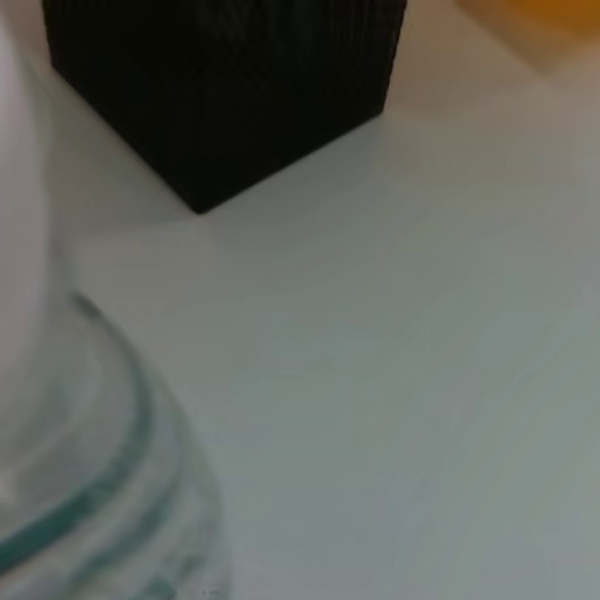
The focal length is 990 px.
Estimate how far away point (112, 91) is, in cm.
26.5
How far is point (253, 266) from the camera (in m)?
0.267
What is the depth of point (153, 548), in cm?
22.4
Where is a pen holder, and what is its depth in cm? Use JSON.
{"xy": [227, 81], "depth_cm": 24.0}
